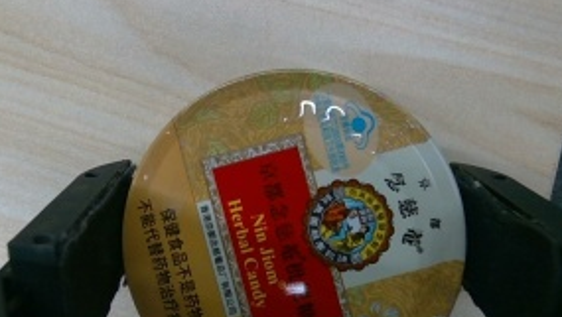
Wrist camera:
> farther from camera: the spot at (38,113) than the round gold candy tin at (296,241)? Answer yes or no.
Yes
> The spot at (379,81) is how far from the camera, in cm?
11.8
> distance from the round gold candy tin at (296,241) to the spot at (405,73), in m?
0.064
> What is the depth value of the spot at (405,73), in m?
0.118
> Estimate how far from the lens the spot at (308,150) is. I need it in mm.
78
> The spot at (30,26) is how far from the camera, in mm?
111
